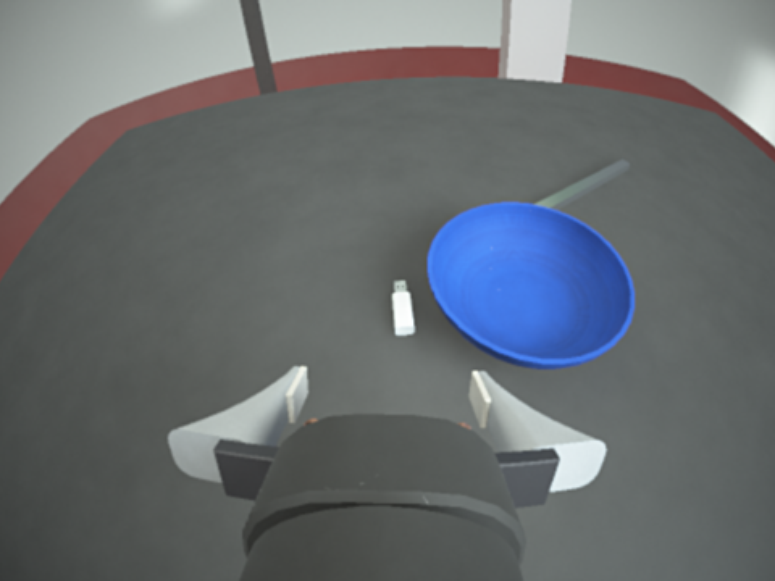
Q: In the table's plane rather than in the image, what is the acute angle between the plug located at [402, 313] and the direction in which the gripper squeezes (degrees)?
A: 85
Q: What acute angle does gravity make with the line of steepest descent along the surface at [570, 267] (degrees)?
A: 55
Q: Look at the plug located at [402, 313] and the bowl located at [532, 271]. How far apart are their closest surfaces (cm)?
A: 2
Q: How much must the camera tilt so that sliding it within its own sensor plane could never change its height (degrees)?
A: 41
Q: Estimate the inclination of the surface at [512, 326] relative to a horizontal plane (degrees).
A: 0
